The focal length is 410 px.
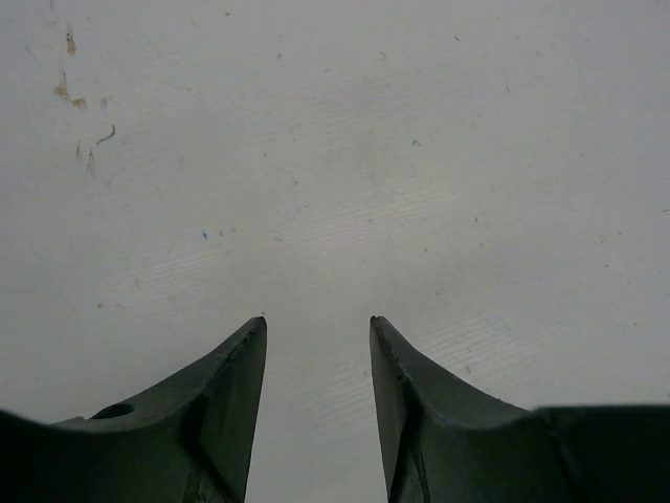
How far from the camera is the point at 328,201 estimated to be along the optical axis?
27.9 centimetres

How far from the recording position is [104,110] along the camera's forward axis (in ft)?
0.868

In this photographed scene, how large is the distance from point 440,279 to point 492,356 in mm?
66

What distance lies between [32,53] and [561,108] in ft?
1.220

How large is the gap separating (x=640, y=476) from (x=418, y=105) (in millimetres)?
294

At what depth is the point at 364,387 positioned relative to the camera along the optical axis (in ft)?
0.890

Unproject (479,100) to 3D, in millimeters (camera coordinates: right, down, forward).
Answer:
(103, -115, 301)

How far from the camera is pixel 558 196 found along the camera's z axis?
0.303 m

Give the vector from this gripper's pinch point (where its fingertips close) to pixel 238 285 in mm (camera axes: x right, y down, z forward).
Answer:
(-59, -4, 118)

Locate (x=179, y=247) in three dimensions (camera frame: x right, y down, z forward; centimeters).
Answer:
(-10.5, -0.5, 26.4)

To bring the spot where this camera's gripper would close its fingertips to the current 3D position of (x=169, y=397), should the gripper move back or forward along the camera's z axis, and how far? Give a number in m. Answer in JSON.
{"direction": "back", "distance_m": 0.069}

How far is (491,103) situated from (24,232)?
0.329m

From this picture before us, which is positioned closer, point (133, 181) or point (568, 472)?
point (568, 472)

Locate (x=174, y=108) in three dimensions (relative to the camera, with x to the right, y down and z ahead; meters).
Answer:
(-0.112, -0.098, 0.271)

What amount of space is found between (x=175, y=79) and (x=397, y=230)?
0.596 ft

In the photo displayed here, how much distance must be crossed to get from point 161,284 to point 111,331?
0.042 meters

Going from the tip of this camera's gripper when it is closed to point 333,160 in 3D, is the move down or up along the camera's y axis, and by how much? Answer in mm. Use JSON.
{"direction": "up", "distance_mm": 89}

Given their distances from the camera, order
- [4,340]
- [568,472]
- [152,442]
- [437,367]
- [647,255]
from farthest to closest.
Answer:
1. [647,255]
2. [4,340]
3. [437,367]
4. [152,442]
5. [568,472]

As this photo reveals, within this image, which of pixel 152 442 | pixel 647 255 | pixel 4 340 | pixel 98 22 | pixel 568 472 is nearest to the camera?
pixel 568 472

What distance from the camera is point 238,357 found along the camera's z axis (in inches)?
4.04

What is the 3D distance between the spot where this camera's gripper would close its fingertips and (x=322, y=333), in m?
0.126

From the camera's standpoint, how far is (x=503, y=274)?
29.2cm

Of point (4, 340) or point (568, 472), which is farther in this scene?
point (4, 340)

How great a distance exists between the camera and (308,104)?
0.283 metres

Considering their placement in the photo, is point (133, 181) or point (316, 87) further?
point (316, 87)

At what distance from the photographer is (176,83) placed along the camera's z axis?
27.2 cm

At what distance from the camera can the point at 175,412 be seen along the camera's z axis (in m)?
0.069
